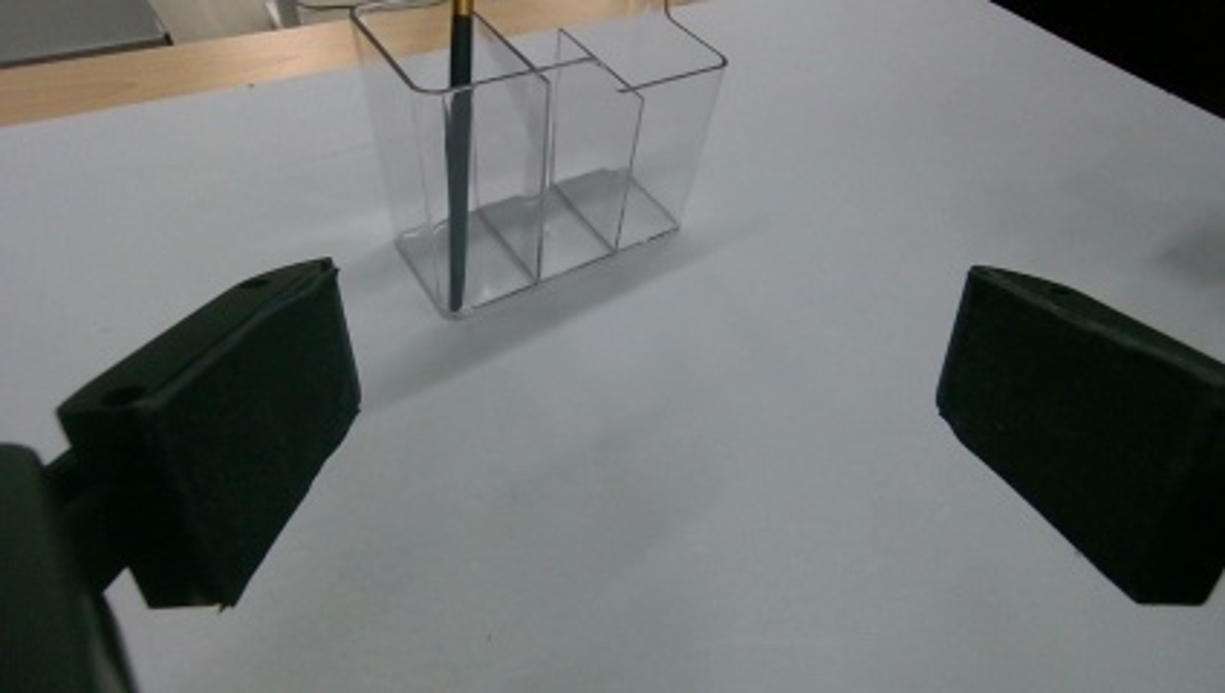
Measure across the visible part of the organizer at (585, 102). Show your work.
Real size ≈ 13.0 cm
Opposite edges: (384, 166), (713, 104)
Apparent size = √((713 − 384)² + (166 − 104)²) = 335 px
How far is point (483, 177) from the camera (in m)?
0.210
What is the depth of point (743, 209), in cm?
32.6
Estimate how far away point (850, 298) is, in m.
0.293
